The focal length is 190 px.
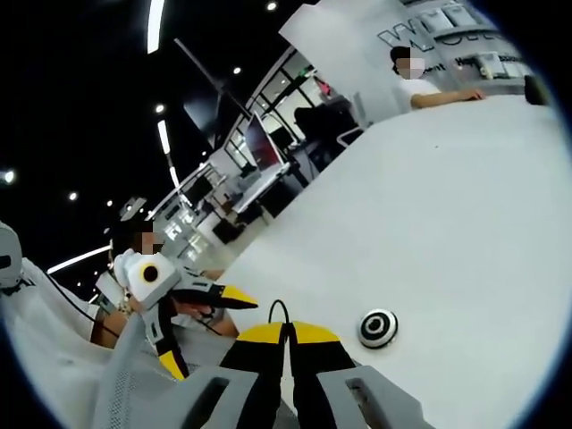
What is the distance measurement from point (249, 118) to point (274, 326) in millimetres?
817

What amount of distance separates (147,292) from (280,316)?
19.9 centimetres

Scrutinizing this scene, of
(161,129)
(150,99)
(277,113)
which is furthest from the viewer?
(277,113)

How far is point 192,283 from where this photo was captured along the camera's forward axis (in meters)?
0.237

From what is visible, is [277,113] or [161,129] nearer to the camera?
[161,129]

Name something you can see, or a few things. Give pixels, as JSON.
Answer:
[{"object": "thin ring", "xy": [281, 311]}]

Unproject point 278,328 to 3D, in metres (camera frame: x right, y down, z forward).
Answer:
(-0.005, 0.054, 0.091)

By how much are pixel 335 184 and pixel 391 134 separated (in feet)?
1.224

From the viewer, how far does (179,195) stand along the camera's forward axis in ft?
14.221

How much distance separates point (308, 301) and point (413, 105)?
1.129 metres

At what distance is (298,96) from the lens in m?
2.896

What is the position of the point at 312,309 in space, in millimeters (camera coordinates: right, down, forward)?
(35, 115, 248)

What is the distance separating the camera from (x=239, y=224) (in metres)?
3.650

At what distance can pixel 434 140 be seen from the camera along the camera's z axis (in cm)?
36.8

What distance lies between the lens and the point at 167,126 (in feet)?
8.081

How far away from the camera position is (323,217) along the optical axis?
442 mm

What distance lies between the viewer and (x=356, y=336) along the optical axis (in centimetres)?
17.5

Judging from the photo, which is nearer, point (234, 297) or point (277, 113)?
point (234, 297)
